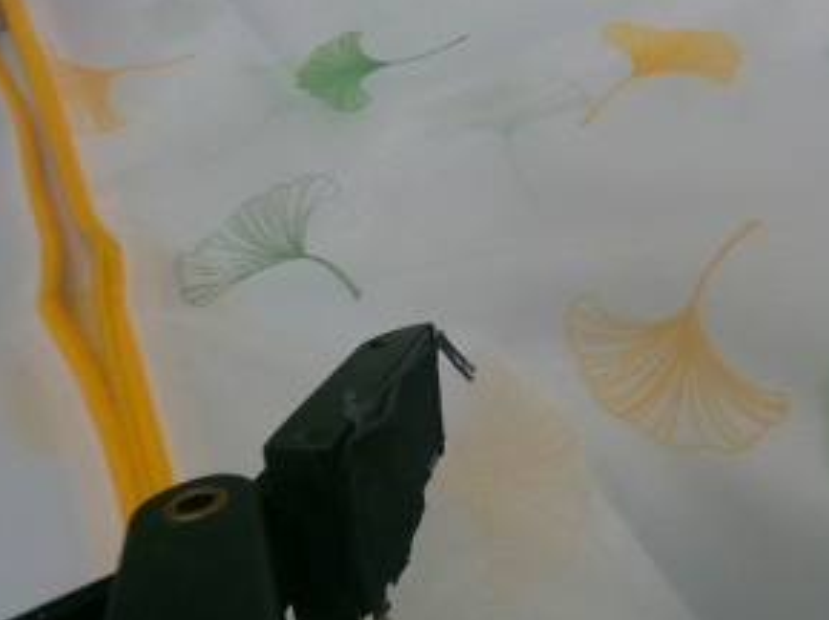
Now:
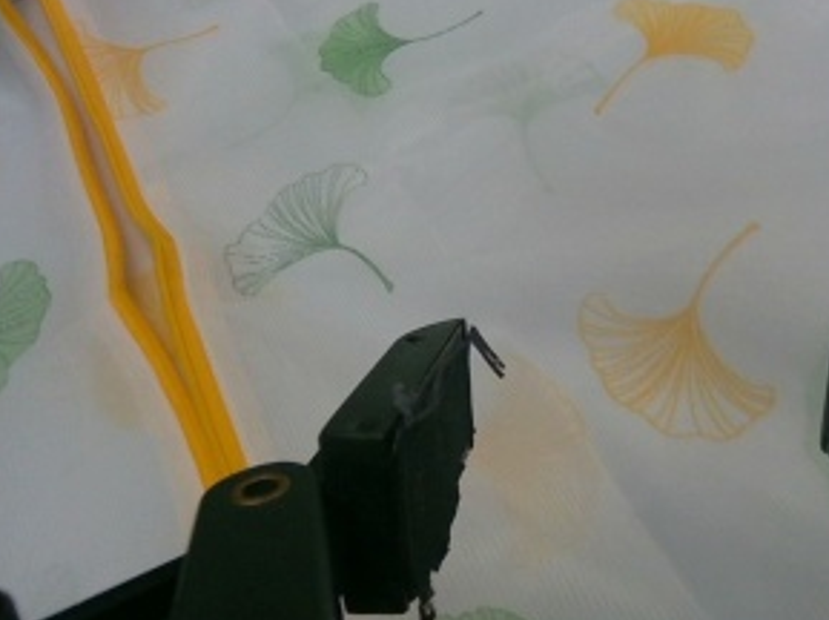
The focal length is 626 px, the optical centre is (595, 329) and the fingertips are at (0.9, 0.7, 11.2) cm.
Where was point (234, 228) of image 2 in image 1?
[190, 240]
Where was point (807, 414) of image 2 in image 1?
[826, 423]
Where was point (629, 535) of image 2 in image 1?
[626, 561]
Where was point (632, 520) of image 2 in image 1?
[630, 544]
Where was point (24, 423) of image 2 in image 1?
out of view
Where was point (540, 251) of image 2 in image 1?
[524, 256]
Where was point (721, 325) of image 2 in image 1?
[723, 329]
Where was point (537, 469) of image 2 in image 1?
[519, 487]
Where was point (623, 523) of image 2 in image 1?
[619, 547]
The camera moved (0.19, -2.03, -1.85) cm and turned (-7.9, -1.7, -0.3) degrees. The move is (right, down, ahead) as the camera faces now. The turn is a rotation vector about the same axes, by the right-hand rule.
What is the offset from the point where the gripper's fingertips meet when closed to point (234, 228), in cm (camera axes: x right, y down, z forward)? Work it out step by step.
Same point in image 1: (190, 240)
Lens distortion: small
Without the rotation = (190, 240) rotated by (7.9, 1.7, 0.3) degrees = (205, 150)
Disparity in y = 150 - 228 = -78 px
Pixels from centre = 150 - 329 = -179 px
Depth = (focal length * move down - pixels from centre * move ahead) / disparity = (626 * (-2.03) - (-179) * (-1.85)) / (-78) = (-1270.78 - 331.15) / (-78) = -1601.93 / (-78) = 20.5 cm
Right of the camera = (x - centre x) * depth / focal length = (234 - 595) * 20.5 / 626 = -11.8 cm
Down from the camera = (y - centre y) * depth / focal length = (228 - 329) * 20.5 / 626 = -3.3 cm
Offset = (right, down, depth) - fingertips = (-11.8, -3.3, 20.5) - (0.9, 0.7, 11.2) = (-12.7, -4.0, 9.3) cm
Would closing now pinch that exact spot? no
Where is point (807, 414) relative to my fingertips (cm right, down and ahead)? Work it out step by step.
Same point in image 1: (826, 423)
Lens distortion: small
Without the rotation = (826, 423) rotated by (7.9, 1.7, 0.3) degrees = (844, 338)
Disparity in y = 338 - 414 = -76 px
Pixels from centre = 338 - 329 = 9 px
Depth = (focal length * move down - pixels from centre * move ahead) / disparity = (626 * (-2.03) - 9 * (-1.85)) / (-76) = (-1270.78 - (-16.65)) / (-76) = -1254.13 / (-76) = 16.5 cm
Right of the camera = (x - centre x) * depth / focal length = (807 - 595) * 16.5 / 626 = 5.6 cm
Down from the camera = (y - centre y) * depth / focal length = (414 - 329) * 16.5 / 626 = 2.2 cm
Offset = (right, down, depth) - fingertips = (5.6, 2.2, 16.5) - (0.9, 0.7, 11.2) = (4.7, 1.5, 5.3) cm
Would closing now pinch that exact spot? no
